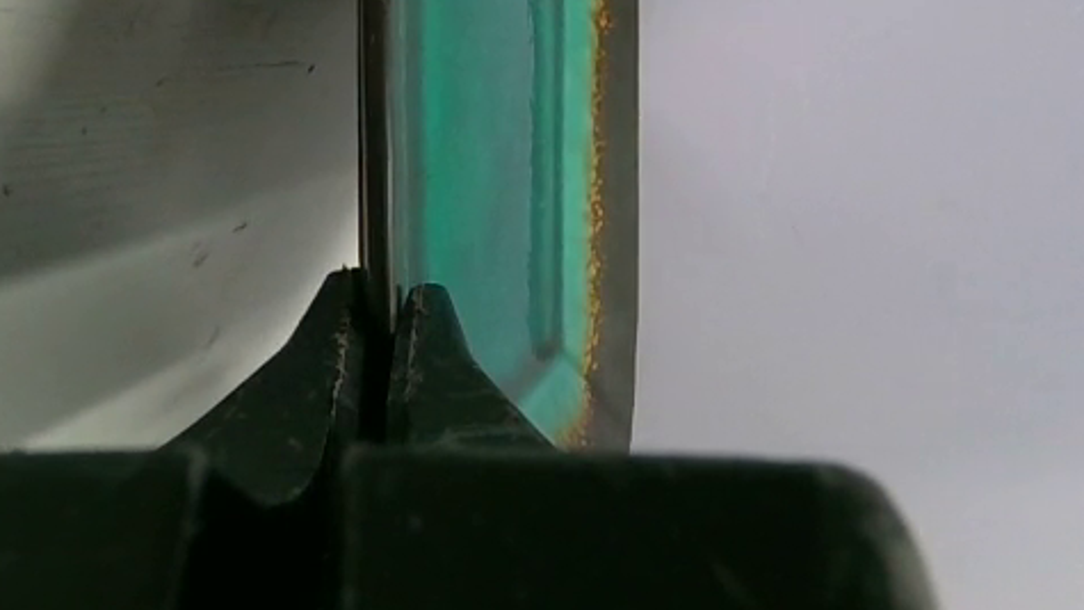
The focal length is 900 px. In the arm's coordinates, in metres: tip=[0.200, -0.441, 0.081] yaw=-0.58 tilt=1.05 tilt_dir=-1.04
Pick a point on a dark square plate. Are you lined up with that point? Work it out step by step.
Dark square plate: pixel (498, 5)
Going straight down, the gripper lands at: (122, 122)
Error right in the image ≈ 0.078 m
Error up in the image ≈ -0.047 m (measured parallel to the ground, though from here the point appears above the landing spot)
Image right, in the arm's axes = (cos(yaw), sin(yaw)) = (cos(-0.58), sin(-0.58)) = (0.836, -0.548)
Image up, in the arm's axes = (-sin(yaw), cos(yaw)) = (0.548, 0.836)
Move = error right * image right + error up * image up = 0.078 * (0.836, -0.548) + (-0.047) * (0.548, 0.836) = (0.039, -0.082) m
Goal = tip + move = (0.200, -0.441) + (0.039, -0.082) = (0.239, -0.523) m
Length of the move = sqrt(0.039^2 + (-0.082)^2) = 0.091 m
Lined up (within 0.02 m)? 0.091 >= 0.02, so no
